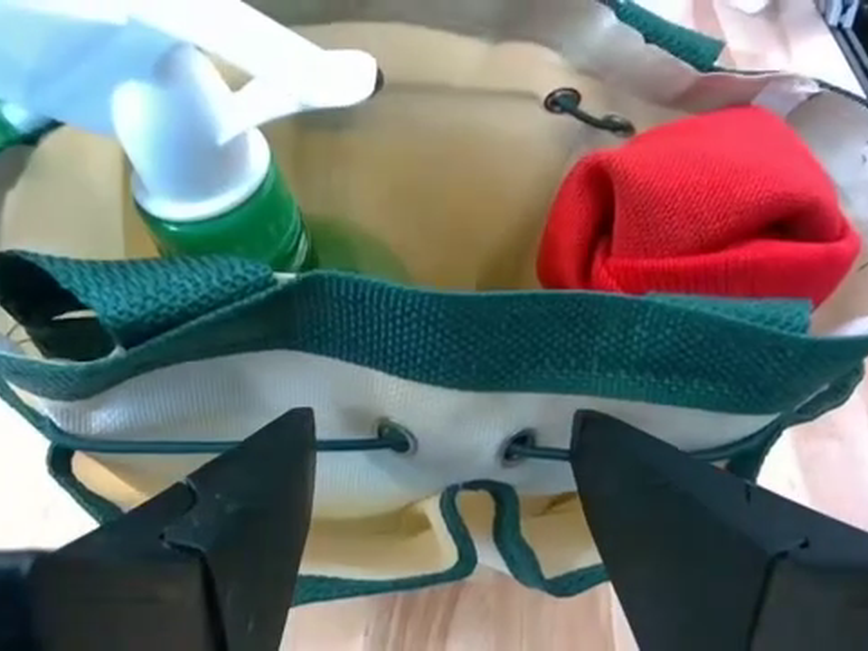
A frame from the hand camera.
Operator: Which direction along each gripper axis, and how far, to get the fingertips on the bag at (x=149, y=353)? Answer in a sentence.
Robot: Using the gripper's own axes, the move from the fingertips to the bag is 1.9 in to the left, 0.8 in up and 0.5 in back.
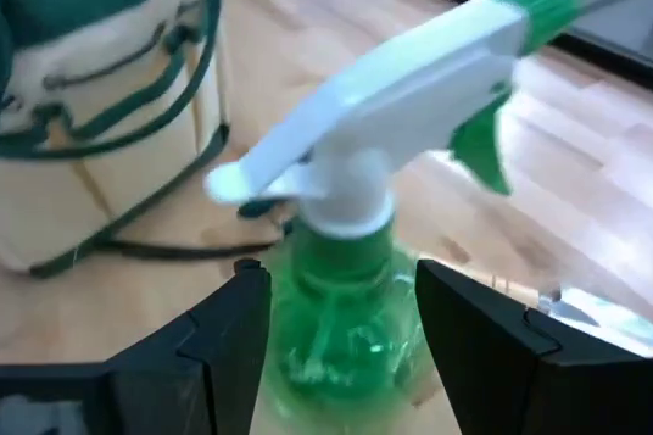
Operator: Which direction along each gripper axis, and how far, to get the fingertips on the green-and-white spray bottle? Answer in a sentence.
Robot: Using the gripper's own axes, the move from the fingertips to the green-and-white spray bottle is 0.5 in to the right, 1.9 in up and 0.1 in back.
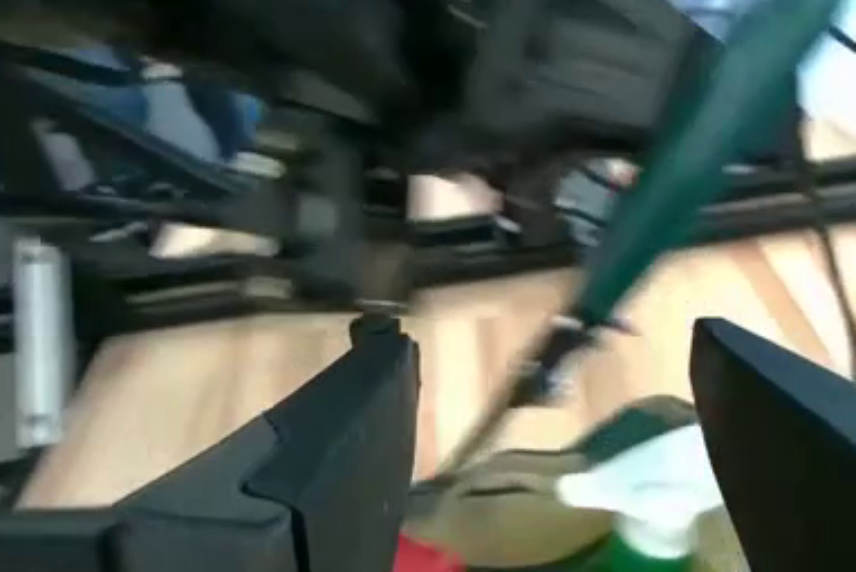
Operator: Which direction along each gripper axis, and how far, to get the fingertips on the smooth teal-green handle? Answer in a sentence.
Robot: Using the gripper's own axes, the move from the fingertips to the smooth teal-green handle is 1.3 in to the right, 1.1 in up and 1.8 in forward.
